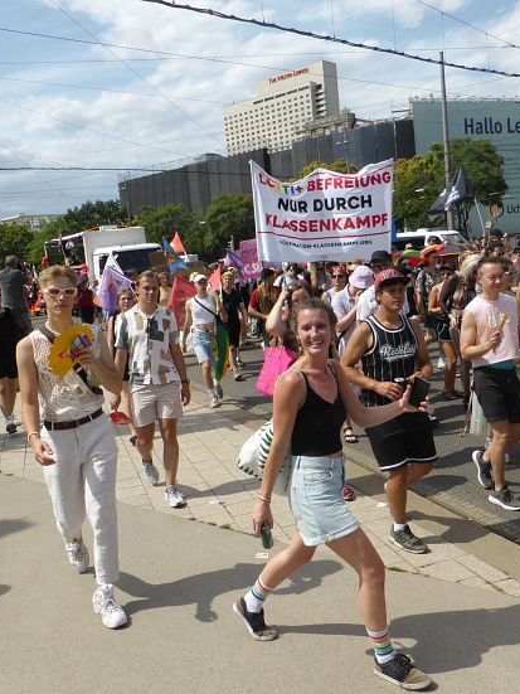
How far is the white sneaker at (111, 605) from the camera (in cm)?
346.1
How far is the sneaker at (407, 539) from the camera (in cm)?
398.9
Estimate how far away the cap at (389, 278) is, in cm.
392.0
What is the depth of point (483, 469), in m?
4.67
